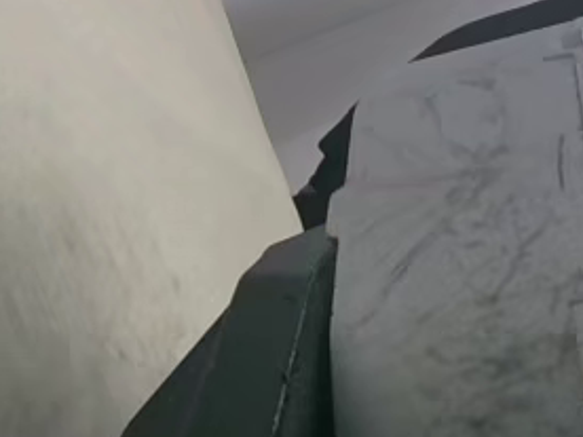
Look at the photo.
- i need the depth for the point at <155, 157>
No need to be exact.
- 36 centimeters
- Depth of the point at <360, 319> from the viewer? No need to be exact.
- 9 centimeters
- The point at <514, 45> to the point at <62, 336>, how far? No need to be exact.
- 16 centimeters
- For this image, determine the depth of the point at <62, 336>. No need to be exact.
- 23 centimeters
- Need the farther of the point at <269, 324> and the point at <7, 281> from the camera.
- the point at <7, 281>
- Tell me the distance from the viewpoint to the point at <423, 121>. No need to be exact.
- 10 centimeters
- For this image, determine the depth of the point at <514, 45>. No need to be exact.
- 11 centimeters
